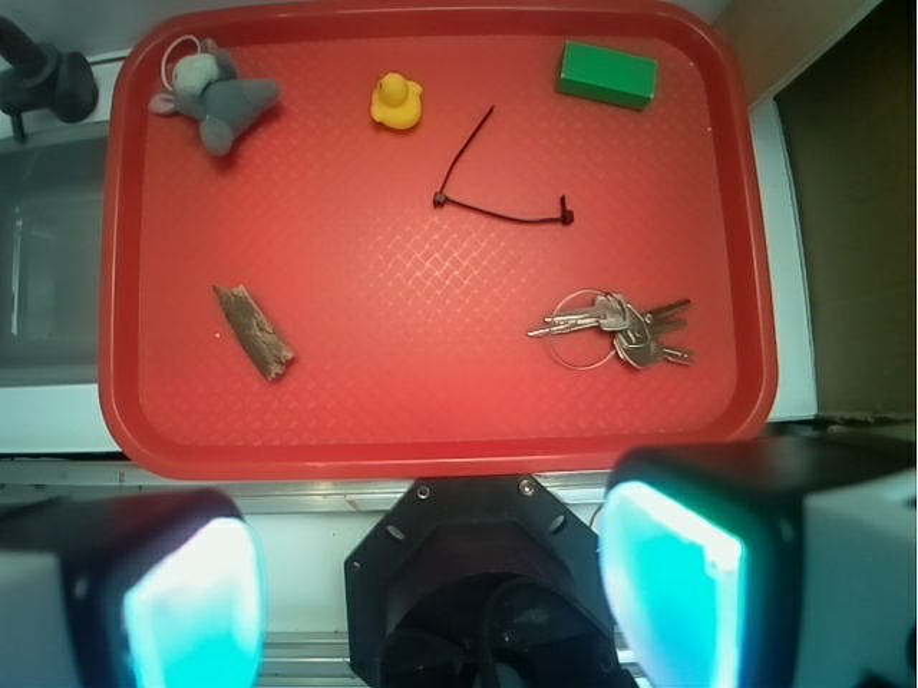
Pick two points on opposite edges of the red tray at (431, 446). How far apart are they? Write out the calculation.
Actual span ≈ 40.9 cm
Edge pixels: (103, 242), (761, 234)
Span in pixels = √((761 − 103)² + (242 − 234)²) = 658 px
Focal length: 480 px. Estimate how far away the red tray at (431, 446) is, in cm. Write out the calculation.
Depth = focal length × actual span ÷ span in pixels = 480 × 40.9 ÷ 658 = 29.8 cm
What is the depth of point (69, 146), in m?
0.305
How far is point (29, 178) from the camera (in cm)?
30.3
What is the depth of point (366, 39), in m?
0.305
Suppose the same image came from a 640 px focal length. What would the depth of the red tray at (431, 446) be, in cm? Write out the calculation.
Depth = focal length × actual span ÷ span in pixels = 640 × 40.9 ÷ 658 = 39.8 cm
